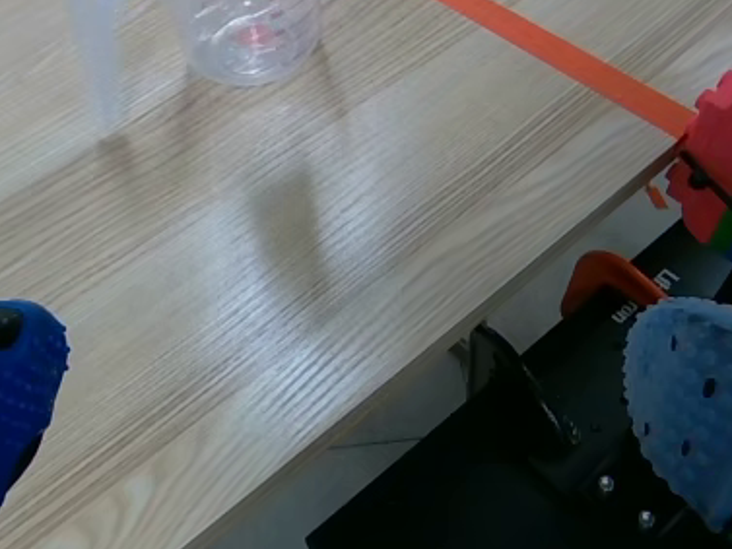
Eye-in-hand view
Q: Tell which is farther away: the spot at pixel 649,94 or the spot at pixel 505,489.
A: the spot at pixel 505,489
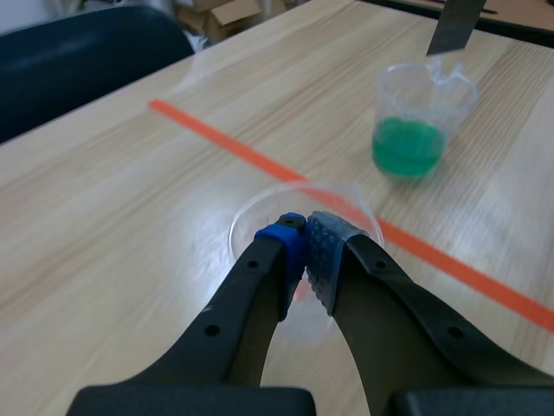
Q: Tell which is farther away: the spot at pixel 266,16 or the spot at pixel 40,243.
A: the spot at pixel 266,16
